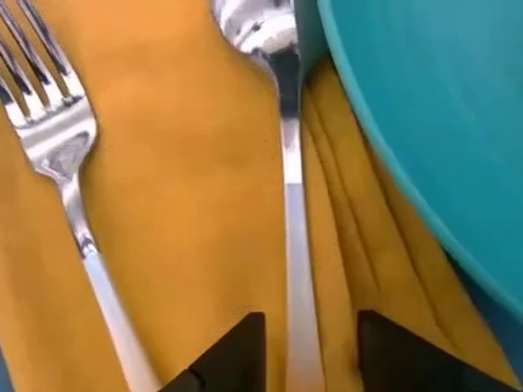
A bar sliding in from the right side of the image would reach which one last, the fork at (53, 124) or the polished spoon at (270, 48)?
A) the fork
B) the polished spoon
A) the fork

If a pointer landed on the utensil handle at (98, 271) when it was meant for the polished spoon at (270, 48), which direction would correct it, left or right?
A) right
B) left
A) right

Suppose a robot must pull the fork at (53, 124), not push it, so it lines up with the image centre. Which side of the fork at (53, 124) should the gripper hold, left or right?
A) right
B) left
A) right

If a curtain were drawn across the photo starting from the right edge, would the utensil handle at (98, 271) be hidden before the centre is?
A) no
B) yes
A) no

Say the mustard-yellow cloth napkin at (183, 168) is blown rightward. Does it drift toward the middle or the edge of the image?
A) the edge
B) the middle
B) the middle

